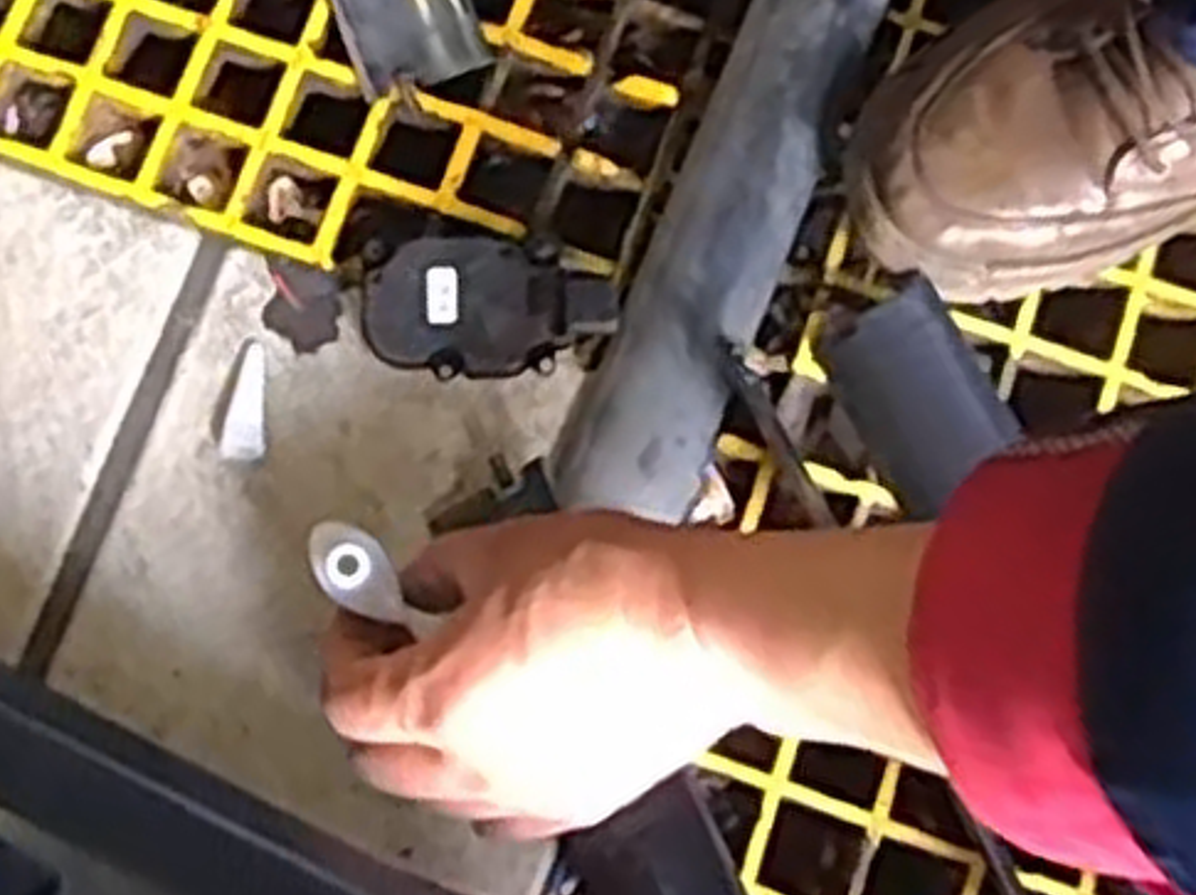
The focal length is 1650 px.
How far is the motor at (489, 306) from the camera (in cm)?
62.8
